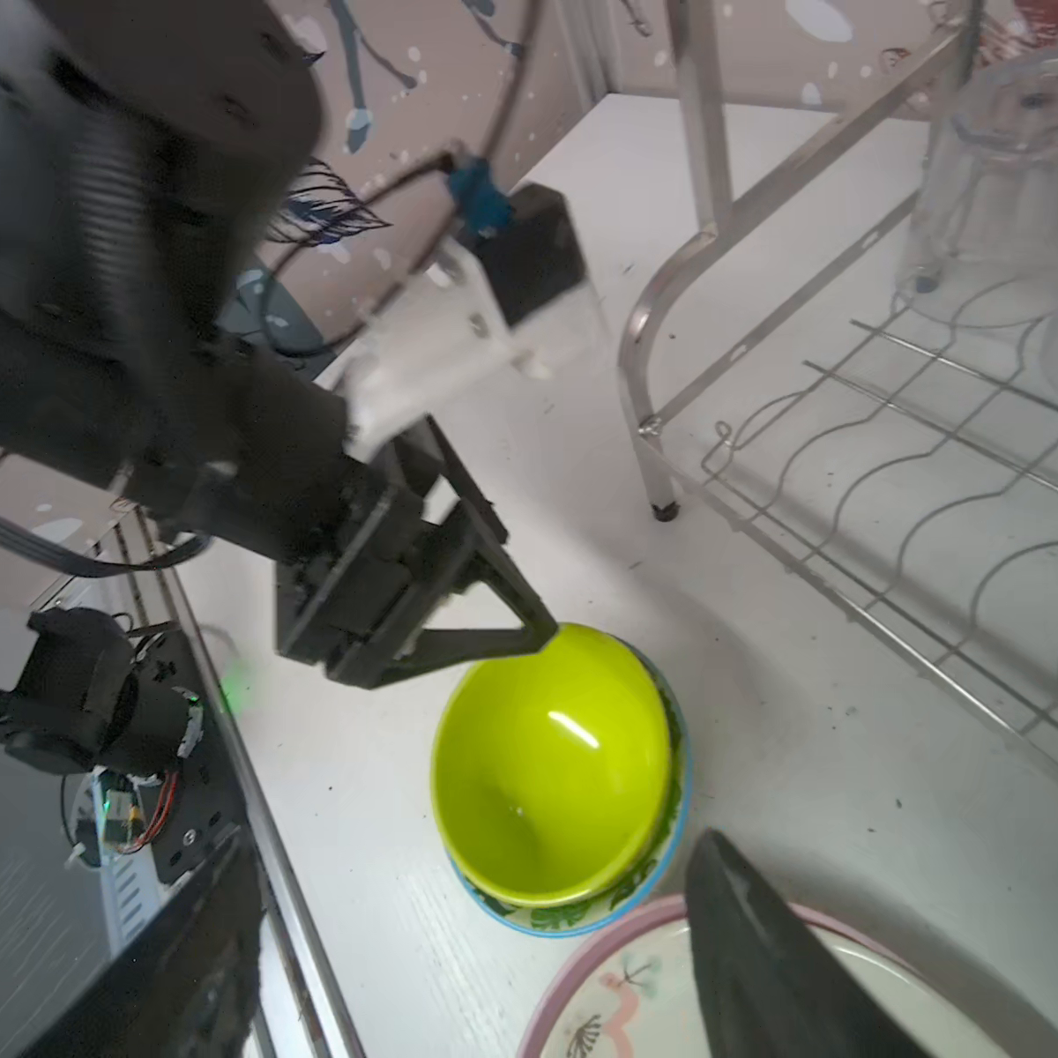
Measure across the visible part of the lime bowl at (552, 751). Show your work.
Real size ≈ 10.9 cm
Edges: (437, 823), (666, 720)
Size in the image = √((666 - 437)² + (823 - 720)²) = 251 px
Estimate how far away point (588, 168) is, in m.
0.65
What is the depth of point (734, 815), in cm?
29.6
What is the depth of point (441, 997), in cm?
31.0
